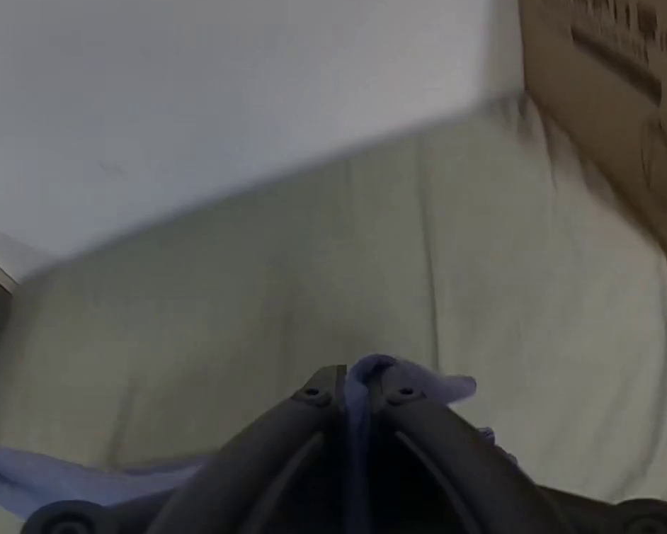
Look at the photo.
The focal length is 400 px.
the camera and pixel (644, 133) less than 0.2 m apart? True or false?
False.
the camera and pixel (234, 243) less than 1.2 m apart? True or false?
True.
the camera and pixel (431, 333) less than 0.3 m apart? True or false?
False.
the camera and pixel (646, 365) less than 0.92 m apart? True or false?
True.
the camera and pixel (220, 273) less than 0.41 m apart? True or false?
False.
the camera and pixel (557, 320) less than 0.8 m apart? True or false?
True.
